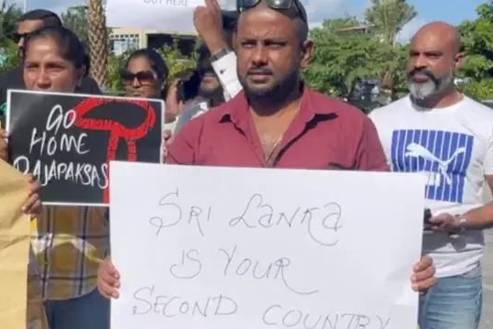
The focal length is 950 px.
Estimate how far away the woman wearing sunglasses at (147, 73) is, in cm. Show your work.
Endpoints: (145, 48), (145, 97)
True size ≈ 28.1 cm
Size in the image = 97 - 48 = 49 px
Distance = focal length * true size / size in the image = 950 * 28.1 / 49 = 544.8 cm
